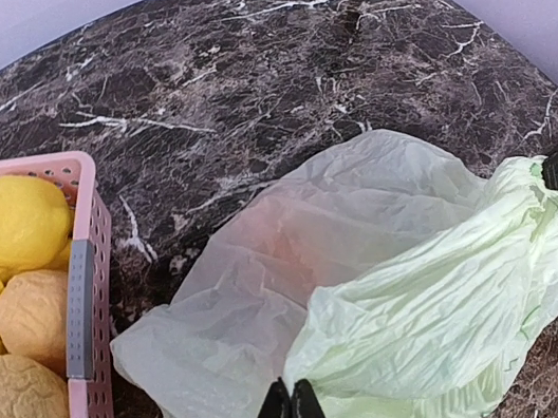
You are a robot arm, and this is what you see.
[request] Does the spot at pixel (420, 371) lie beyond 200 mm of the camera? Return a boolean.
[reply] False
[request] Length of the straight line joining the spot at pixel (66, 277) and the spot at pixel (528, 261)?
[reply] 27 cm.
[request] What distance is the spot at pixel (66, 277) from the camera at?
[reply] 21 cm.
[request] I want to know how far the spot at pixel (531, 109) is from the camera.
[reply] 41 cm.
